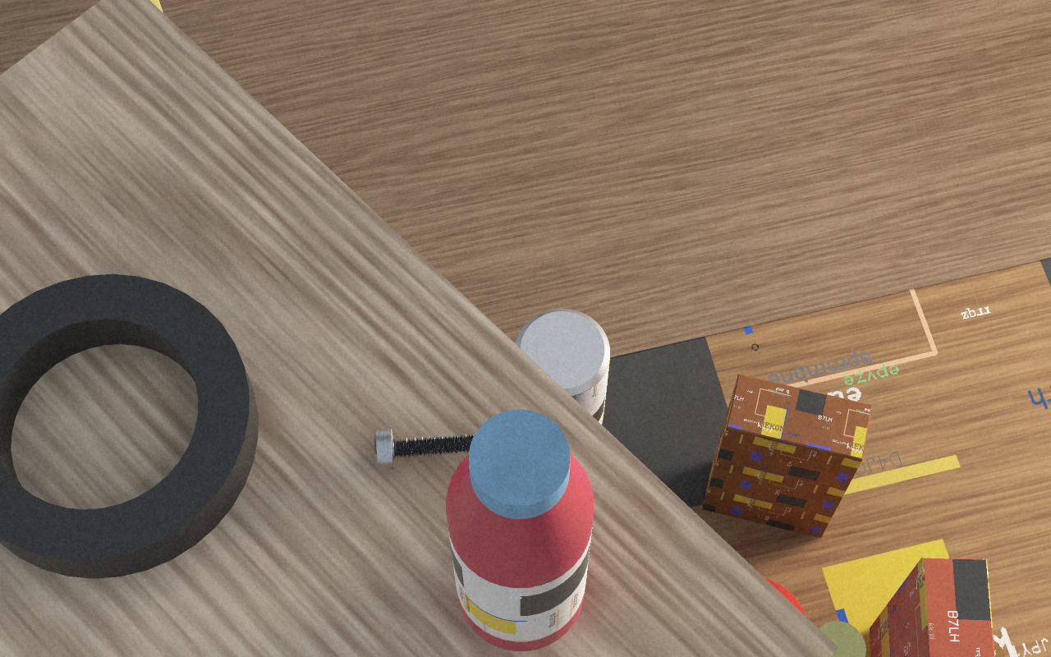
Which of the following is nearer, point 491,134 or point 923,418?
point 923,418

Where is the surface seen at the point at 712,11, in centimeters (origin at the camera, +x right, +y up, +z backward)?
(23.9, 40.5, -219.9)

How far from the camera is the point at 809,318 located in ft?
4.338

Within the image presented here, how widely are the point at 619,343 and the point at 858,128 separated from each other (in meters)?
0.420

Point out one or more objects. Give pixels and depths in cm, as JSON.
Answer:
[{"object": "bottle", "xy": [520, 531], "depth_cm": 52.0}, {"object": "bolt", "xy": [414, 447], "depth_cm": 64.8}]

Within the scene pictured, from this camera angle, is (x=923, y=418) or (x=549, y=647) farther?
(x=923, y=418)

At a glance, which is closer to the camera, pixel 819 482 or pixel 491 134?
pixel 819 482

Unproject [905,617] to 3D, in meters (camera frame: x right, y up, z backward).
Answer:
(0.244, -0.186, -1.104)

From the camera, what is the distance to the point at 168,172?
70.9 cm

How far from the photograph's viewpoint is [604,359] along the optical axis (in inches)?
46.33

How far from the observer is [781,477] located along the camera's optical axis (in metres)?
1.160

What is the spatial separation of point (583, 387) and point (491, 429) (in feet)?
2.174

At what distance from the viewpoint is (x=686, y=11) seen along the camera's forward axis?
2.199m

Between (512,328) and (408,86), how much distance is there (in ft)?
1.171

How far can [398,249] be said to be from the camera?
694 millimetres

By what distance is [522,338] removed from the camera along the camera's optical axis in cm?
118.2

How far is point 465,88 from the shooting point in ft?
7.062

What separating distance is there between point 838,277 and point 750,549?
854 mm
